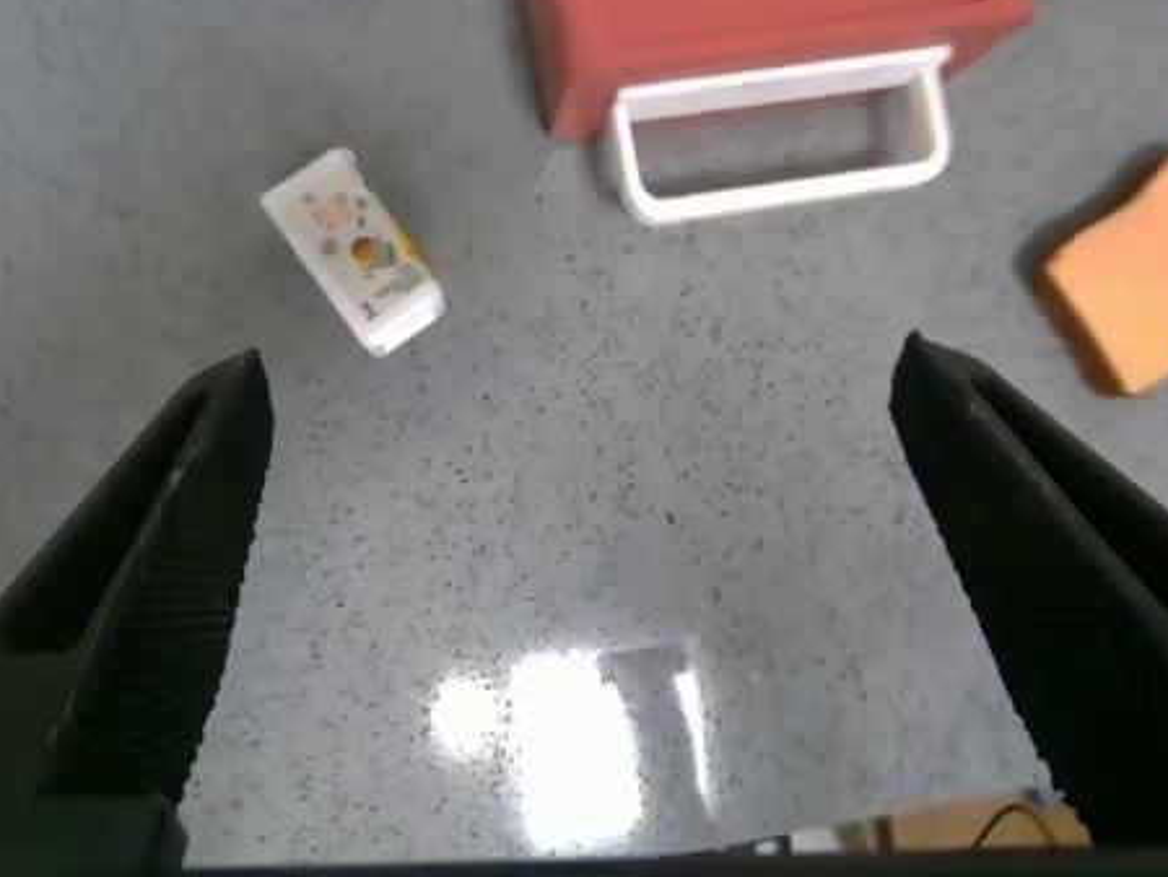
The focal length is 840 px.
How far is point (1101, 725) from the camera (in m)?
0.078
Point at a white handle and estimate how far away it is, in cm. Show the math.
Pixel: (860, 73)
Edge pixels: (616, 159), (945, 116)
Span in the image = √((945 − 616)² + (159 − 116)²) = 332 px
Actual span ≈ 15.1 cm
Distance from the camera = focal length × actual span / span in the image = 840 × 15.1 / 332 = 38.2 cm
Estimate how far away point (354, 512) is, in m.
0.383
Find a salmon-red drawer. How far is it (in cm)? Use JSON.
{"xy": [652, 11], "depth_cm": 32.9}
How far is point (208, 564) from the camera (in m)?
0.095
